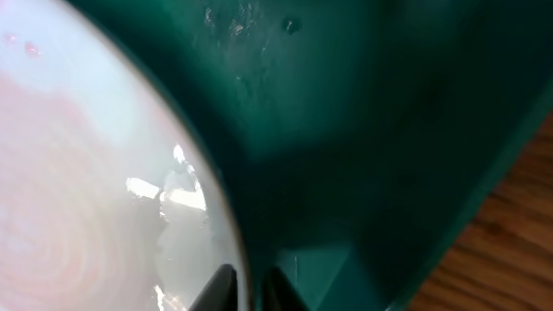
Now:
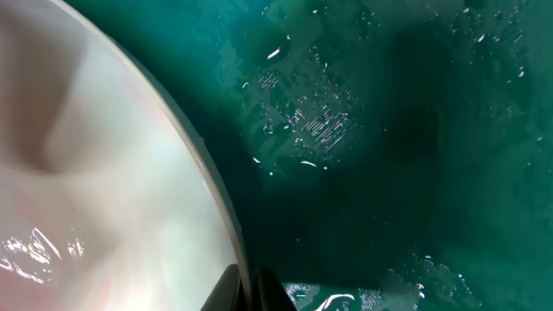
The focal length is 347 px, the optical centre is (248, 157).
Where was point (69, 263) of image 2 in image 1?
out of view
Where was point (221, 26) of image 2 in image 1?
out of view
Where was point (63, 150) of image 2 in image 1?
out of view
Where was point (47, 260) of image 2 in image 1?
out of view
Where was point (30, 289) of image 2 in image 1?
out of view
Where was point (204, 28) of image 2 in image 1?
out of view
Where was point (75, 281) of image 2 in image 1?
out of view
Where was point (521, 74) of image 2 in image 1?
out of view
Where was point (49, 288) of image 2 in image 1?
out of view
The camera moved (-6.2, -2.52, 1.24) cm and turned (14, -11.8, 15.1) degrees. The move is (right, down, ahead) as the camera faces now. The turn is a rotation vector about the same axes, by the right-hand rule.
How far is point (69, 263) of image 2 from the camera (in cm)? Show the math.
Same point in image 1: out of view, so can't triangulate
Estimated depth ≈ 12.4 cm
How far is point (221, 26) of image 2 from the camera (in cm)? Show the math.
Same point in image 1: out of view, so can't triangulate
Estimated depth ≈ 8.7 cm
